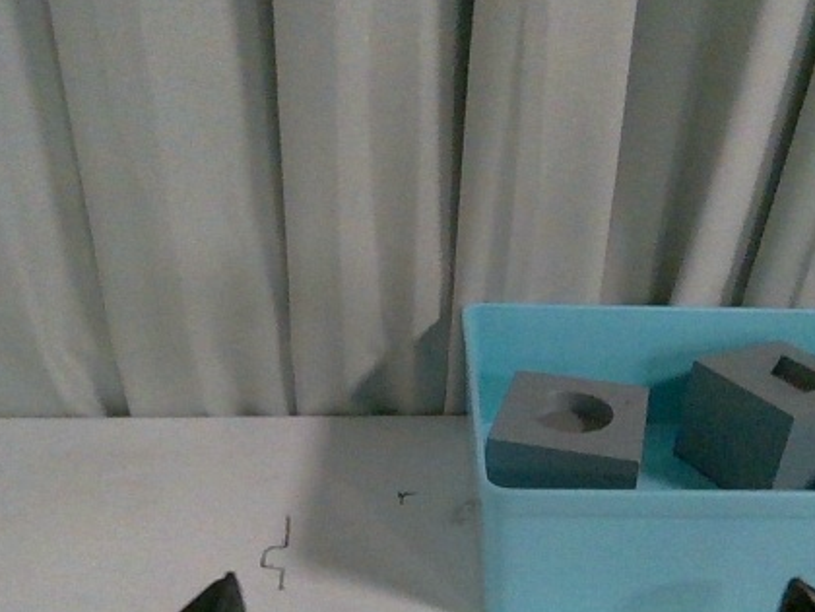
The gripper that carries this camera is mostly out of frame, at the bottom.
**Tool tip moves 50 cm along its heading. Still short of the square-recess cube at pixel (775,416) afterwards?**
Nope

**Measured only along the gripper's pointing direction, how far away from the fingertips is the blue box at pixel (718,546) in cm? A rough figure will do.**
24 cm

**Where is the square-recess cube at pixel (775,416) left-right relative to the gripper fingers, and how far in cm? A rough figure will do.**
Right 22 cm

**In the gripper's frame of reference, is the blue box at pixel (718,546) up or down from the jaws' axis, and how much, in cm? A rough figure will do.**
Down 19 cm

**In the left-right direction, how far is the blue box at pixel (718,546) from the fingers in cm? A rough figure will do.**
Right 15 cm

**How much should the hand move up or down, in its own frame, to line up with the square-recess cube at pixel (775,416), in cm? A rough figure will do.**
Down 17 cm

